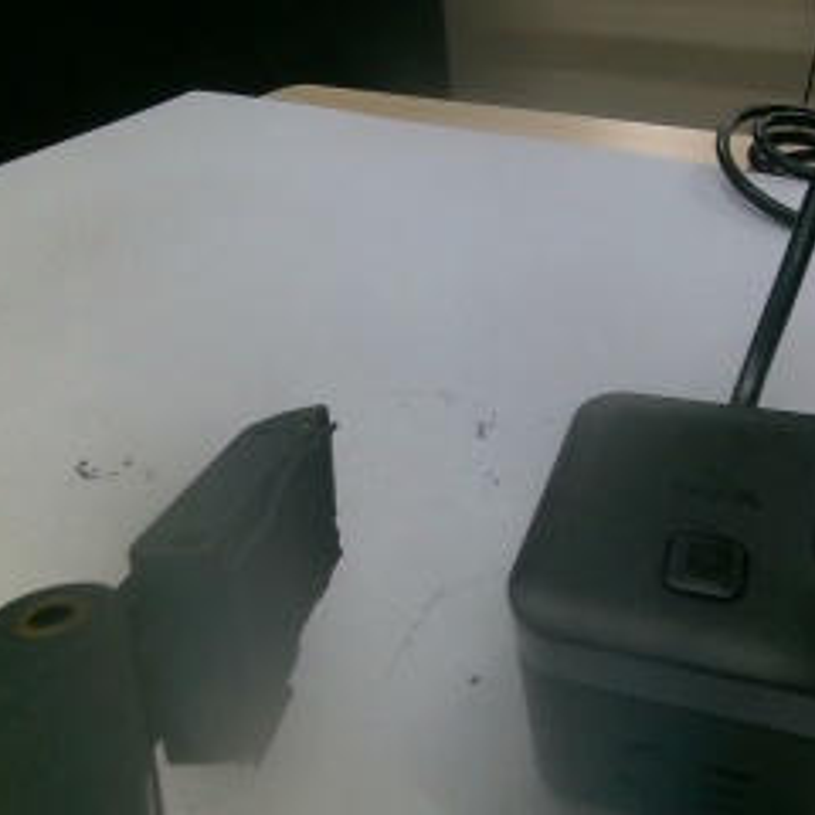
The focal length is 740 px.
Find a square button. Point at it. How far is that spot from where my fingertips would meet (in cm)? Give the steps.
Where the fingertips would meet: at (569, 450), depth ≈ 11.2 cm
Square button: at (708, 558), depth ≈ 11.6 cm
Forward = object depth - fingertip depth = 11.6 - 11.2 = 0.4 cm
Right of the fingertips ≈ 2.2 cm
Down from the fingertips ≈ 1.7 cm
Distance = √(forward² + right² + down²) = √(0.4² + 2.2² + 1.7²) = 2.8 cm
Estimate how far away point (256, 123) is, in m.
0.509
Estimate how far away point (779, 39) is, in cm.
126.7
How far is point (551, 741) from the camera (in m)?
0.134
